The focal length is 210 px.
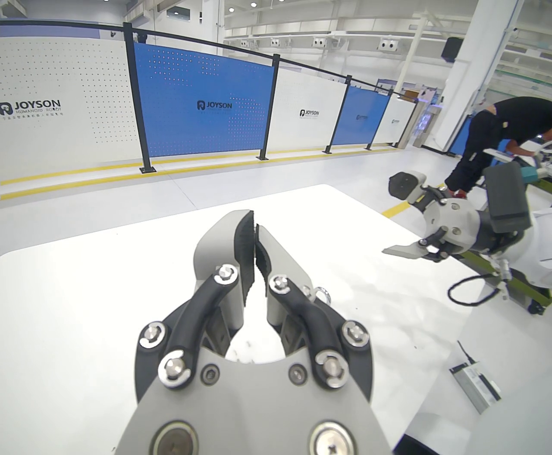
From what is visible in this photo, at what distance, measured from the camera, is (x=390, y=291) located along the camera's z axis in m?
0.441

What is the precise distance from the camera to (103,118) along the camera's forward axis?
5.245 feet

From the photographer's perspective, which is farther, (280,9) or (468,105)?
(280,9)

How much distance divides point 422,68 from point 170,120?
268.22 inches

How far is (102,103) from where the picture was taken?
153.8 centimetres

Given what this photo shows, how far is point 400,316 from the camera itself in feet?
1.293

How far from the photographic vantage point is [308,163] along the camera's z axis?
9.317 feet

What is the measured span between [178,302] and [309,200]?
0.536 meters

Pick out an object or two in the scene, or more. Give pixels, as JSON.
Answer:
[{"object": "small silver ring", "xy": [321, 294]}, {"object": "cable", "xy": [468, 357]}]

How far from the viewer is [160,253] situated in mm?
435

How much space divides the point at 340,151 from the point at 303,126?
1118 mm

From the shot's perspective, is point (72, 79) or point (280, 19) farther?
point (280, 19)

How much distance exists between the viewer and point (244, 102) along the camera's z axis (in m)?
2.240

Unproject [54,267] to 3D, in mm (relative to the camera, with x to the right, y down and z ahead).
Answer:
(-390, 70, 364)

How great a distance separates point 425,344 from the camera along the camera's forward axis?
0.352 m

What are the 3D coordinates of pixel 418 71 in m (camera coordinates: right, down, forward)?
(4.207, -4.237, 5.097)

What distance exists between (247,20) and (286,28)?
104.9cm
